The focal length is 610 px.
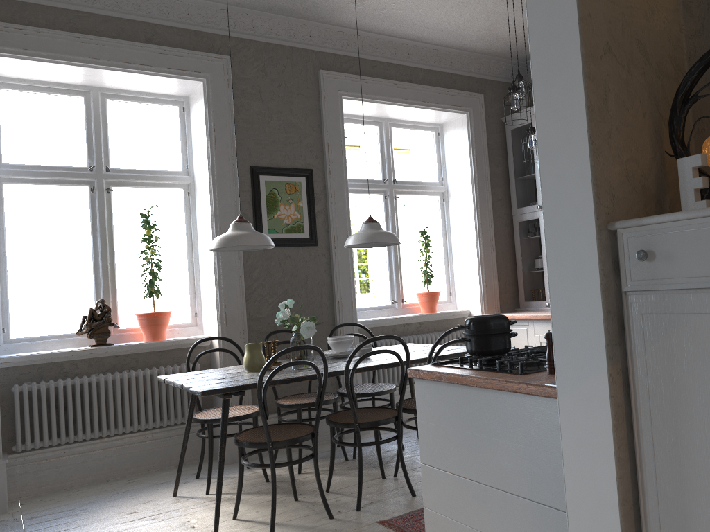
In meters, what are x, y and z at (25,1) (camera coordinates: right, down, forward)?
(-2.26, -1.68, 3.89)

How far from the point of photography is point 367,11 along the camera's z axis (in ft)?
15.5

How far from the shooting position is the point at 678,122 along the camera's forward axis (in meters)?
1.65

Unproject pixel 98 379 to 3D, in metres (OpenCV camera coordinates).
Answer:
(-1.89, 0.76, 4.11)

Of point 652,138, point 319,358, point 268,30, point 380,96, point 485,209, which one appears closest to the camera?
point 652,138

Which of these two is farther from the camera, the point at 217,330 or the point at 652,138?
the point at 217,330

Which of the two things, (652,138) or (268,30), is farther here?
(268,30)

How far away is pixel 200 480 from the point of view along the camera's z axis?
3999 mm

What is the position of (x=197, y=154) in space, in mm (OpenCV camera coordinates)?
(-1400, -851, 4666)

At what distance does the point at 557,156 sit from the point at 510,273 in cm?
445

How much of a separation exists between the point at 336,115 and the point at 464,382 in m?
3.45

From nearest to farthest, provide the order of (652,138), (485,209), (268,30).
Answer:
1. (652,138)
2. (268,30)
3. (485,209)

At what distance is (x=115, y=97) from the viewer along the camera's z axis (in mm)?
4529

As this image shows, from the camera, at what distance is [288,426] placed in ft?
11.2

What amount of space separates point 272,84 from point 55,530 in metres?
3.33

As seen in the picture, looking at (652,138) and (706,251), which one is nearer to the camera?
(706,251)

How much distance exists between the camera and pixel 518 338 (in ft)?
17.6

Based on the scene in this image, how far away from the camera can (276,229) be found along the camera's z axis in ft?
15.4

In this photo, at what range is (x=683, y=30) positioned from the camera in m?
1.81

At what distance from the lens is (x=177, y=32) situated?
14.5 ft

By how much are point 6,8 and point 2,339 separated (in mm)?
2109

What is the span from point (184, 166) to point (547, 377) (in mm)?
3695

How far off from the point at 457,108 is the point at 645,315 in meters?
4.55
